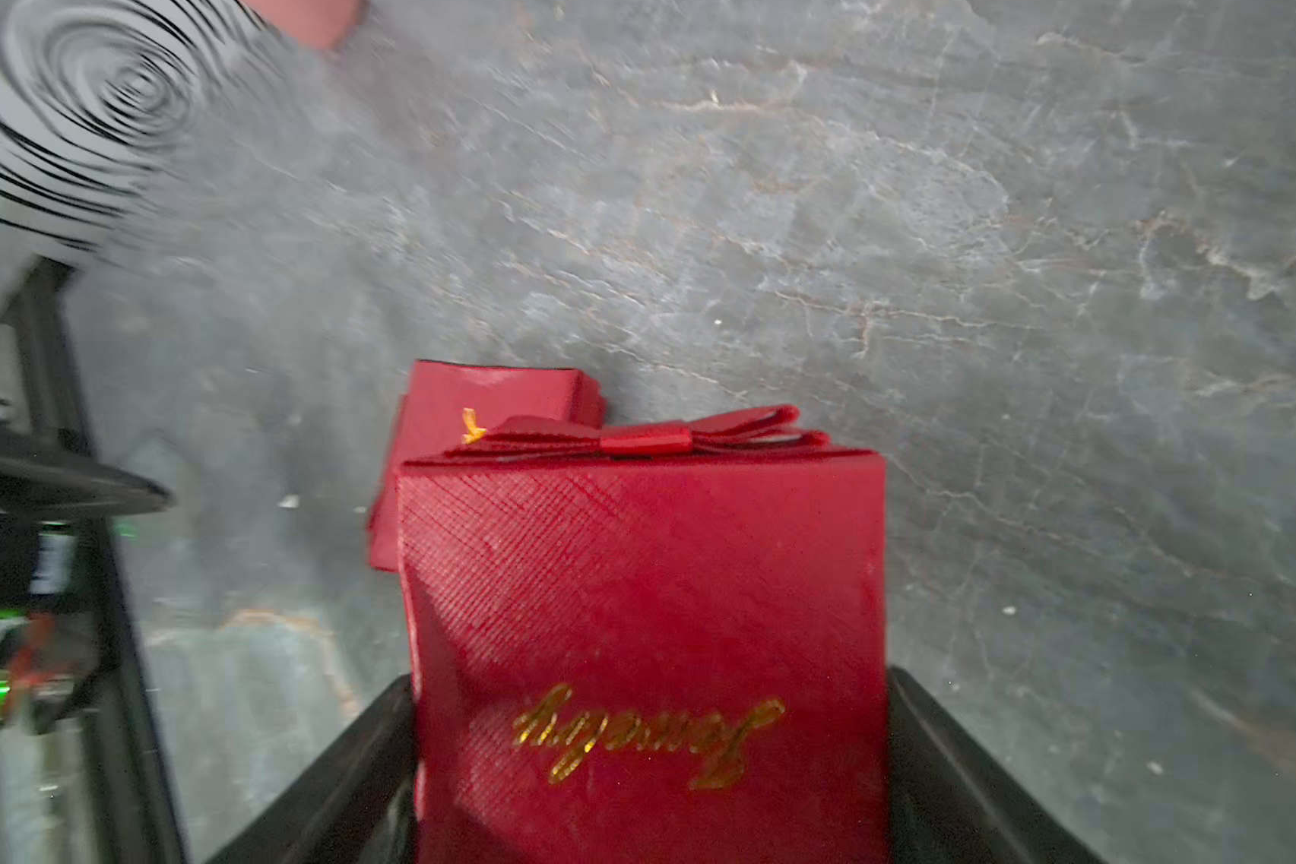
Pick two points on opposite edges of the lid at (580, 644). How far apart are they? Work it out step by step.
True span ~ 7.4 cm
Edges: (410, 644), (885, 644)
Span in the image = 885 - 410 = 475 px
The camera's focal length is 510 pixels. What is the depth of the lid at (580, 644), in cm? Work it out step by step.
Depth = focal length * true span / span in the image = 510 * 7.4 / 475 = 7.9 cm
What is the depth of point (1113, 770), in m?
0.143
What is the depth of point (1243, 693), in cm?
13.7
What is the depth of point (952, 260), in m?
0.188
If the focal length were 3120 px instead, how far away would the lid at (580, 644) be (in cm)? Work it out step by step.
Depth = focal length * true span / span in the image = 3120 * 7.4 / 475 = 48.6 cm
